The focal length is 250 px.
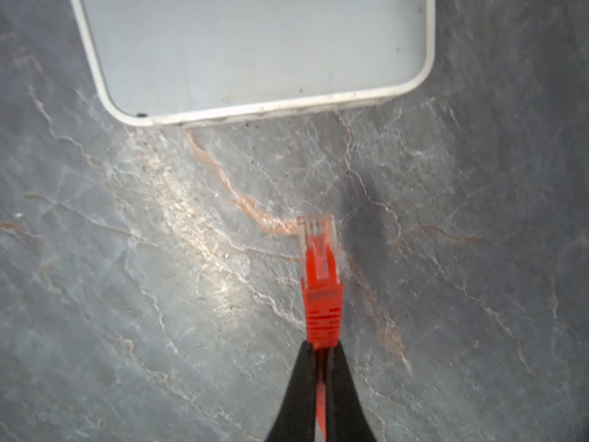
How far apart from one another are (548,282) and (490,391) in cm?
6.5

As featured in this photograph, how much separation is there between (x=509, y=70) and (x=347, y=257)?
0.318 feet

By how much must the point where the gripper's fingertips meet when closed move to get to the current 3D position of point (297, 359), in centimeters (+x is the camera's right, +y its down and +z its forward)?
(-0.7, -0.4, -1.1)

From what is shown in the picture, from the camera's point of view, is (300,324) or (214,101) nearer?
(214,101)

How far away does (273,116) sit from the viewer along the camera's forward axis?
0.323 feet

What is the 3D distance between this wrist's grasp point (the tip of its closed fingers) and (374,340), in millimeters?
45

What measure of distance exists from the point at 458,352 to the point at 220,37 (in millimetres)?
173

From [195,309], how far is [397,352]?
0.339ft

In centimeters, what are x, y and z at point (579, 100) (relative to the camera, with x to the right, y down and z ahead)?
(11.8, -4.6, 9.0)

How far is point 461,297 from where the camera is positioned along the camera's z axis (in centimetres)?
11.6

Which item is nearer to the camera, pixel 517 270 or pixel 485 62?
pixel 485 62

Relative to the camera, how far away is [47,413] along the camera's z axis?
0.481 feet

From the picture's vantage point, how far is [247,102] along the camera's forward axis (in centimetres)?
9.3

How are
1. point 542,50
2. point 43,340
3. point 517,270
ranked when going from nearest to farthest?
point 542,50 < point 517,270 < point 43,340

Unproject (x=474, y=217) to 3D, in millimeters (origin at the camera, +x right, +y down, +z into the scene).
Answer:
(82, -2, 105)

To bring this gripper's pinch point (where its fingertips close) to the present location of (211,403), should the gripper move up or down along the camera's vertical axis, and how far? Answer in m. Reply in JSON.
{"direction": "down", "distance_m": 0.044}

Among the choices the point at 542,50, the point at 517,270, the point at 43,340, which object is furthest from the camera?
the point at 43,340

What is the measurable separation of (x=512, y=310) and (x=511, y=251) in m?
0.031

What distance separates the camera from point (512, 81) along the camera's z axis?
0.294 feet

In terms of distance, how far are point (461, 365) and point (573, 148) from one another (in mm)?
111

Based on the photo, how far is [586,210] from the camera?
0.332 feet

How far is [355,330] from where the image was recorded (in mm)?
124

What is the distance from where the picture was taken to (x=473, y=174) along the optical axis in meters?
0.100

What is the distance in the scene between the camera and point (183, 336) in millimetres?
130

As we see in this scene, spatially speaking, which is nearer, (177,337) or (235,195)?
(235,195)

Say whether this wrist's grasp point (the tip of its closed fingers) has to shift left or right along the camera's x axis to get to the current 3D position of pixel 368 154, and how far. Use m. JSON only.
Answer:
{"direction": "right", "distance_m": 0.023}

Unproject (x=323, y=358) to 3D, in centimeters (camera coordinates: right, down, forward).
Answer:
(1.0, 4.3, 8.4)
